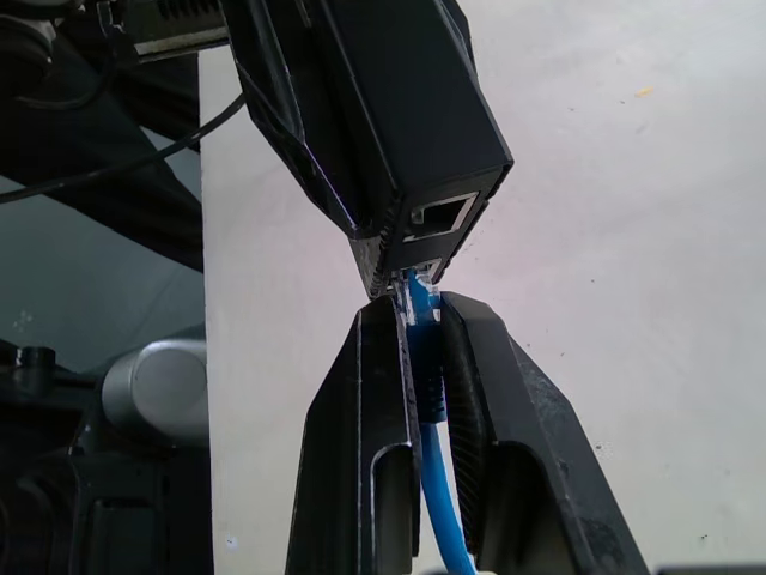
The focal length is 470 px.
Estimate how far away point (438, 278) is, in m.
0.099
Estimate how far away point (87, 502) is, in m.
0.296
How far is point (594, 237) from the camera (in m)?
0.209
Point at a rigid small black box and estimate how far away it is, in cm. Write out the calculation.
Position in the image: (395, 120)
Edges: (354, 147), (495, 126)
Size in the image = √((495 − 354)² + (147 − 126)²) = 143 px
True size ≈ 2.2 cm
Distance = focal length × true size ÷ size in the image = 470 × 2.2 ÷ 143 = 7.2 cm
